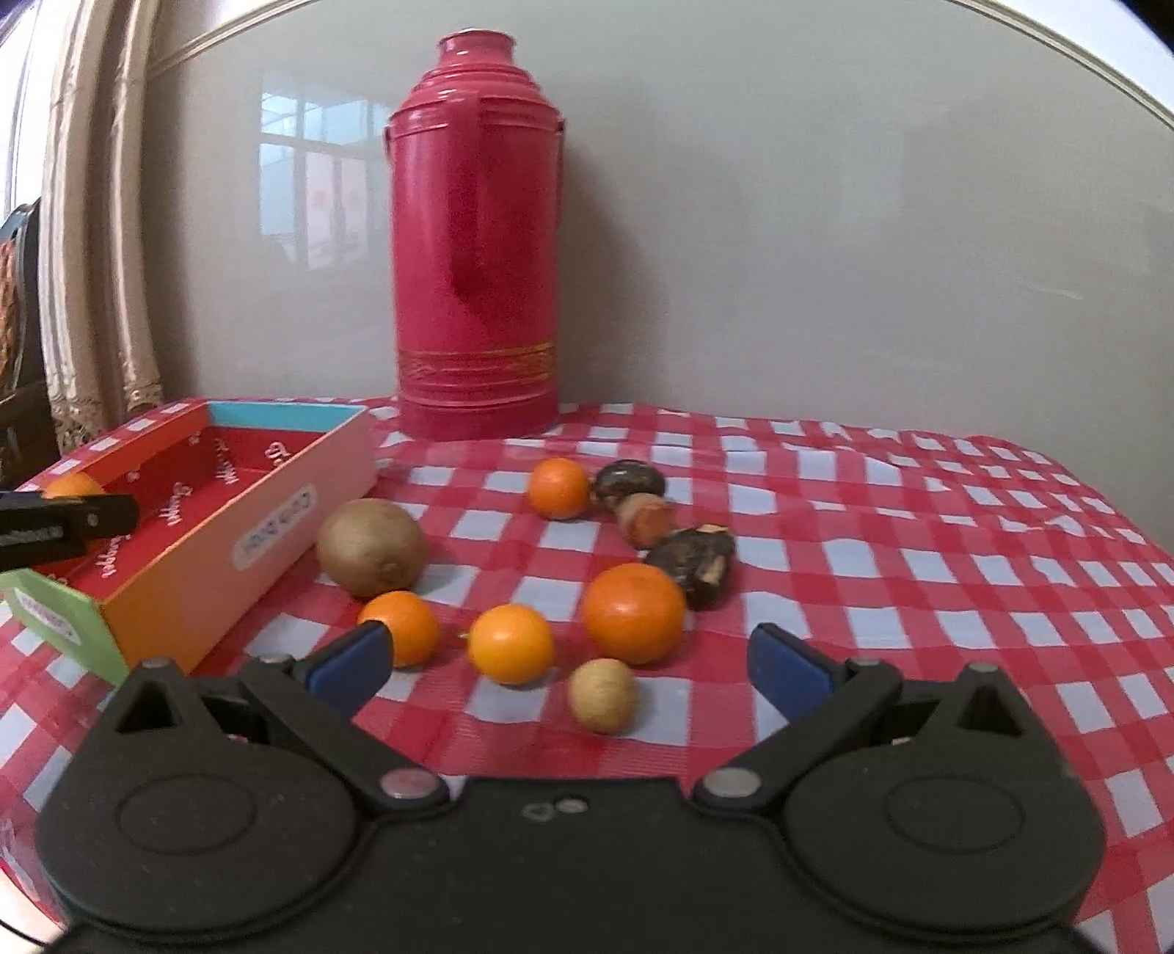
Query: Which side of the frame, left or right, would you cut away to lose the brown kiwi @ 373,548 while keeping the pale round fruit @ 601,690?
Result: left
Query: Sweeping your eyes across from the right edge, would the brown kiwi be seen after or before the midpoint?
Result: after
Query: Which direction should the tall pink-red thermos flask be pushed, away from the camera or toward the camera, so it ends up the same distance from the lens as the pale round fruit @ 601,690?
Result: toward the camera
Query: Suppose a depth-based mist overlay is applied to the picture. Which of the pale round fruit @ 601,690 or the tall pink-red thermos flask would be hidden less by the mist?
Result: the pale round fruit
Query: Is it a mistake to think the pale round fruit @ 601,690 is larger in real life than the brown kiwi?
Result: yes
